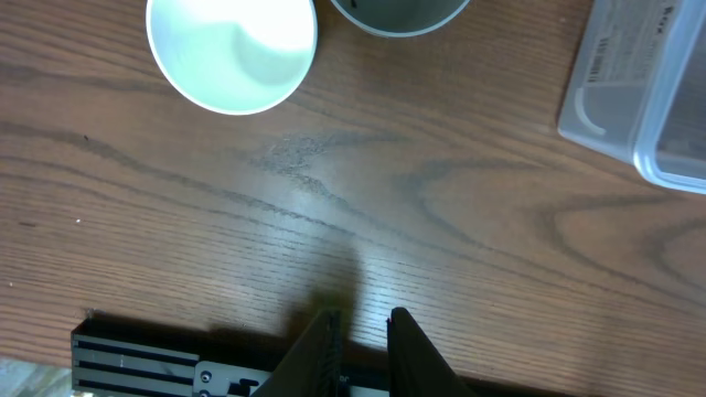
Is the container at (633, 111) found to the left or right of the white bowl at (234, 45) in this wrist-cam image? right
On screen, is the white bowl at (234, 45) positioned down or up compared with the container at (633, 111)? up
Is the gripper's fingertip position short of the white bowl at (234, 45) after moving 35cm forward? No
